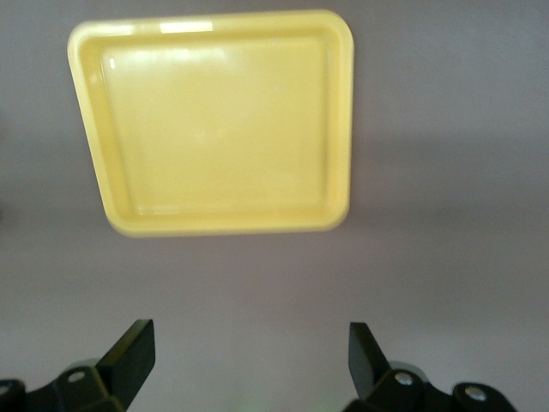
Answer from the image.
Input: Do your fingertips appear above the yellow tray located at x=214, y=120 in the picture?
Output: no
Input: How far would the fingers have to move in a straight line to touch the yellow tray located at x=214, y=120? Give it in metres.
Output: roughly 0.331 m
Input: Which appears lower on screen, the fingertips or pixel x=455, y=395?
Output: pixel x=455, y=395
